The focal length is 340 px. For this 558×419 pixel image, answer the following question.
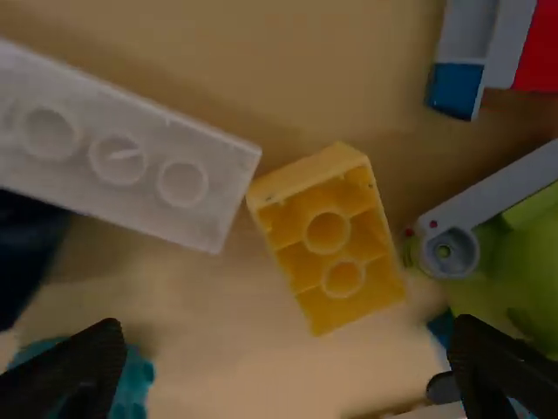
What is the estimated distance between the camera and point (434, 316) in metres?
0.144

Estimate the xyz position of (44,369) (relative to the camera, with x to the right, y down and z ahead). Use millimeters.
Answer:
(-47, 30, 65)

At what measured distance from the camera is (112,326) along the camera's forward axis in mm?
89

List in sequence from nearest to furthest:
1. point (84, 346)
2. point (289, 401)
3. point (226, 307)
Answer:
point (84, 346) → point (226, 307) → point (289, 401)

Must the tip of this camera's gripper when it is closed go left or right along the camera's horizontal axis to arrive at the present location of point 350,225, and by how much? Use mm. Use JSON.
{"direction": "right", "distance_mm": 18}

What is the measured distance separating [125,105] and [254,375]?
0.361ft

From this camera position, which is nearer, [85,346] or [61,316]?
[85,346]

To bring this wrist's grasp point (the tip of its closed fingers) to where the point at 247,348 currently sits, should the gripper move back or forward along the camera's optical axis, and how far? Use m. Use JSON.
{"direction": "forward", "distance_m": 0.036}

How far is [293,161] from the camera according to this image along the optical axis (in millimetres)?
108

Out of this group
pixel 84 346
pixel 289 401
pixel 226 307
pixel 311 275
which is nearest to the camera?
pixel 84 346

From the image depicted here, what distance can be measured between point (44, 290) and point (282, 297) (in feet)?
0.257

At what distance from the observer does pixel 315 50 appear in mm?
97

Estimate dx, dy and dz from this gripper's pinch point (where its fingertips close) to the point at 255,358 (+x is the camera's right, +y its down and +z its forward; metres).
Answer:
(-0.013, 0.023, 0.039)

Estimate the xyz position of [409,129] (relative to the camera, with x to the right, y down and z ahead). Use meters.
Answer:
(0.040, -0.027, 0.111)

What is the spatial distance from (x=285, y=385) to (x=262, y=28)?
13.2cm

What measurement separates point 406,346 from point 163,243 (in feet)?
0.363

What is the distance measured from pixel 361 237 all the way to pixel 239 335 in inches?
2.49

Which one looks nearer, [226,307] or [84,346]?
[84,346]

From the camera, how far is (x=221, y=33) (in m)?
0.091

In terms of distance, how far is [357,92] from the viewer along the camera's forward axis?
104 mm

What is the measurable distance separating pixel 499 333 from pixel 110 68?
11.8 centimetres

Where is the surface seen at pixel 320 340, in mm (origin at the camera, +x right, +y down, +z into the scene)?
(14, 52, 137)

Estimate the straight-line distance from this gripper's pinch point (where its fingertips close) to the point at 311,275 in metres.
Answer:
0.018

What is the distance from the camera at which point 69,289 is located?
0.109 meters

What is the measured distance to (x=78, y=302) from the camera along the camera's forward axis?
4.39 inches

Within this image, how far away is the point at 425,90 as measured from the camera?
0.352ft
